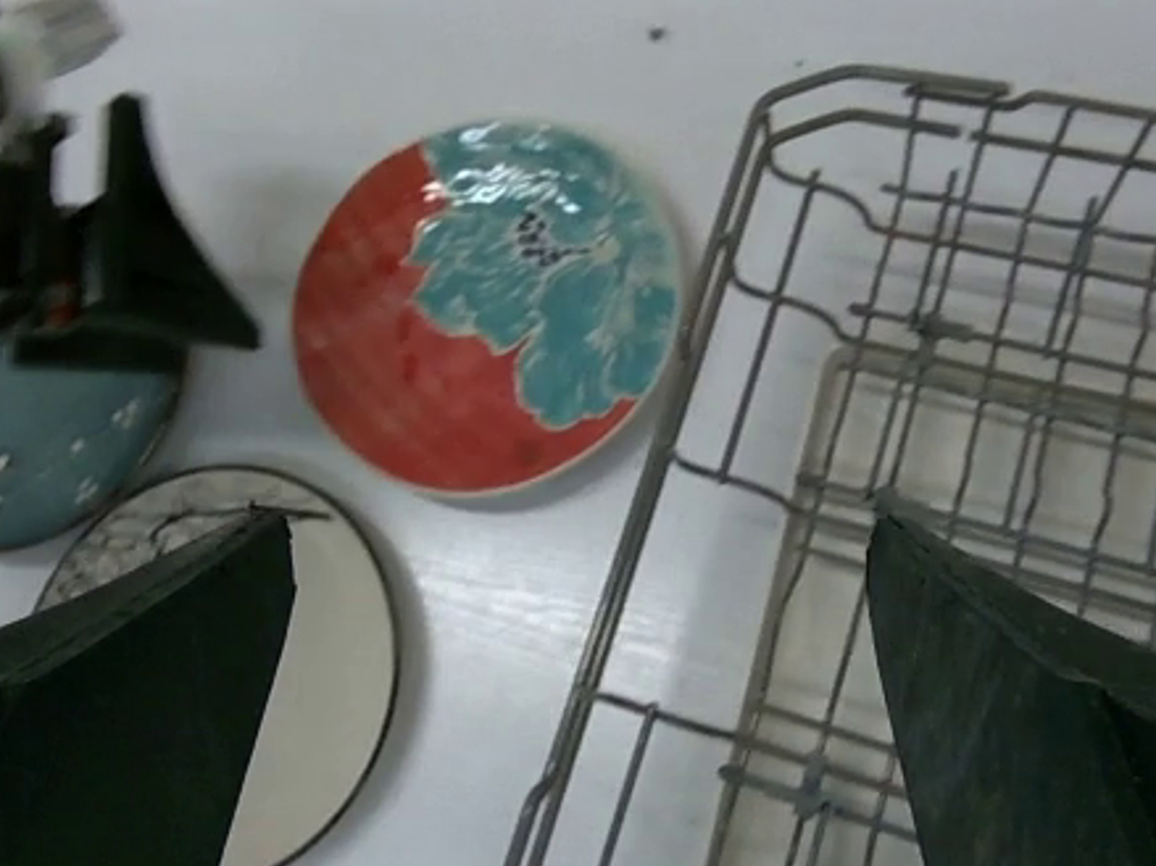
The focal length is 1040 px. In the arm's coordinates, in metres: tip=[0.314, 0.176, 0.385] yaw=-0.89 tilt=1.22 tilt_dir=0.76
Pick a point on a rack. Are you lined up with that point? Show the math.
Rack: pixel (1075, 332)
Spot straight below the gripper: (760, 692)
Error right in the image: about 0.148 m
Error up in the image: about 0.156 m
Image right, in the arm's axes = (cos(yaw), sin(yaw)) = (cos(-0.89), sin(-0.89)) = (0.629, -0.777)
Image up, in the arm's axes = (-sin(yaw), cos(yaw)) = (0.777, 0.629)
Move = error right * image right + error up * image up = 0.148 * (0.629, -0.777) + 0.156 * (0.777, 0.629) = (0.214, -0.017) m
Goal = tip + move = (0.314, 0.176) + (0.214, -0.017) = (0.528, 0.159) m
Distance to move = sqrt(0.214^2 + (-0.017)^2) = 0.215 m
Lined up (within 0.02 m)? 0.215 >= 0.02, so no
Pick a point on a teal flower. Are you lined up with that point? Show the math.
Teal flower: pixel (549, 254)
Spot straight below the gripper: (760, 692)
Error right in the image: about -0.109 m
Error up in the image: about 0.235 m
Image right, in the arm's axes = (cos(yaw), sin(yaw)) = (cos(-0.89), sin(-0.89)) = (0.629, -0.777)
Image up, in the arm's axes = (-sin(yaw), cos(yaw)) = (0.777, 0.629)
Move = error right * image right + error up * image up = -0.109 * (0.629, -0.777) + 0.235 * (0.777, 0.629) = (0.114, 0.233) m
Goal = tip + move = (0.314, 0.176) + (0.114, 0.233) = (0.428, 0.409) m
Distance to move = sqrt(0.114^2 + 0.233^2) = 0.259 m
Lined up (within 0.02 m)? 0.259 >= 0.02, so no
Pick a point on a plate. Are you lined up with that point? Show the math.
Plate: pixel (491, 288)
Spot straight below the gripper: (760, 692)
Error right in the image: about -0.141 m
Error up in the image: about 0.217 m
Image right, in the arm's axes = (cos(yaw), sin(yaw)) = (cos(-0.89), sin(-0.89)) = (0.629, -0.777)
Image up, in the arm's axes = (-sin(yaw), cos(yaw)) = (0.777, 0.629)
Move = error right * image right + error up * image up = -0.141 * (0.629, -0.777) + 0.217 * (0.777, 0.629) = (0.080, 0.246) m
Goal = tip + move = (0.314, 0.176) + (0.080, 0.246) = (0.394, 0.422) m
Distance to move = sqrt(0.080^2 + 0.246^2) = 0.259 m
Lined up (within 0.02 m)? 0.259 >= 0.02, so no
